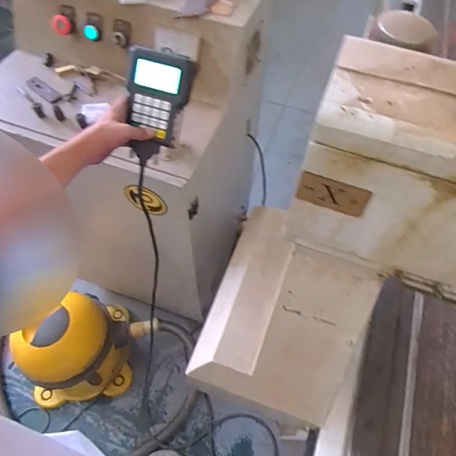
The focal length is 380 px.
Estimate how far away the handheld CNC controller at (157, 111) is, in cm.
64.6
